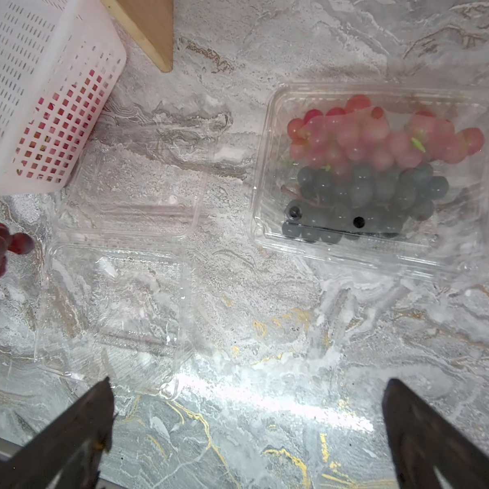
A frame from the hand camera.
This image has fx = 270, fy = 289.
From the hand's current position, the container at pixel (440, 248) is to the right.
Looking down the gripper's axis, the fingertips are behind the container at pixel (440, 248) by 153 mm.
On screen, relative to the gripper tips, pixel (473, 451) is lower.
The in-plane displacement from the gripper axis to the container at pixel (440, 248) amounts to 172 mm right and 27 mm down.
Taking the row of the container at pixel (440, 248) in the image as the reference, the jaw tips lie below it.
